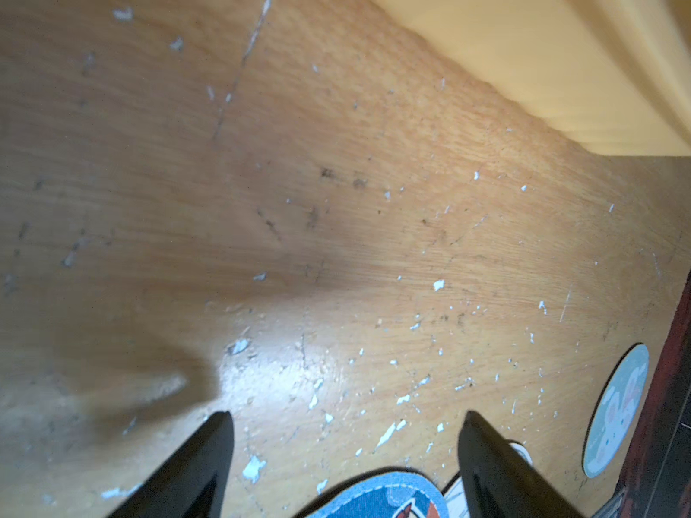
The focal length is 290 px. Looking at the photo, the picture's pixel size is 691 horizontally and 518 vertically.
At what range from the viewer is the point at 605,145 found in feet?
0.565

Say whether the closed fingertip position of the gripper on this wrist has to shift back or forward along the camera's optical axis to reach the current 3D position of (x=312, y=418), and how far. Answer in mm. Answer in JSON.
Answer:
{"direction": "forward", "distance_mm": 35}

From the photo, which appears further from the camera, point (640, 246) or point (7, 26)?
point (640, 246)

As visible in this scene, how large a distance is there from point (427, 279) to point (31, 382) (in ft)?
0.494

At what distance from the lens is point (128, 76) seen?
7.3 cm

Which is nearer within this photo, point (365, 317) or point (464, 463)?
point (464, 463)

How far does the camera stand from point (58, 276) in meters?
0.074

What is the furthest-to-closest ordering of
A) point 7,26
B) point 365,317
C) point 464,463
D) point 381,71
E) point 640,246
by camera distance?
point 640,246 > point 365,317 > point 381,71 > point 464,463 > point 7,26

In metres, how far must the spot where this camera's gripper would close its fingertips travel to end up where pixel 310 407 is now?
0.036

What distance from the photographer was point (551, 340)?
25.0 cm

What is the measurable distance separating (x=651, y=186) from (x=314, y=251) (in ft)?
1.217

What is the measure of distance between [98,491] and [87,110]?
107 millimetres

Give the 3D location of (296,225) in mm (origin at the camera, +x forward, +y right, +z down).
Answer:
(107, -19, -12)

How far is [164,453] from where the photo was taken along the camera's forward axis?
3.85 inches

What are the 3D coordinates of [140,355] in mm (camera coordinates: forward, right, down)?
(88, -64, 28)

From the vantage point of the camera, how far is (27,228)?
69 mm

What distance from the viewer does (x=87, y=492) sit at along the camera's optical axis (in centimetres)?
8.7

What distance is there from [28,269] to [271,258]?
64mm

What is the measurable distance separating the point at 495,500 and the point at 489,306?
12.7 centimetres

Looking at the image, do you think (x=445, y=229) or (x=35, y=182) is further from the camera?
(x=445, y=229)

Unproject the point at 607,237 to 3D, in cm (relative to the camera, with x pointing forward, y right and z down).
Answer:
(26.7, 23.0, -1.8)

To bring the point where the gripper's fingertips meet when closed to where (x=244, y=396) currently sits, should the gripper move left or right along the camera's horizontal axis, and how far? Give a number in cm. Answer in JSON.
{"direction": "left", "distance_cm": 3.5}

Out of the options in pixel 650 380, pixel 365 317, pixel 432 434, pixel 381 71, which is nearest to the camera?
pixel 381 71

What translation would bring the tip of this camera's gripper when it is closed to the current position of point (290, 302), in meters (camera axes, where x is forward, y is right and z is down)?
(0.017, -0.017, -0.034)

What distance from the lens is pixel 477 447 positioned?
0.083m

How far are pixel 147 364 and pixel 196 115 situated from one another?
0.074 m

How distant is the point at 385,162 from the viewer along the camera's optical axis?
12.3cm
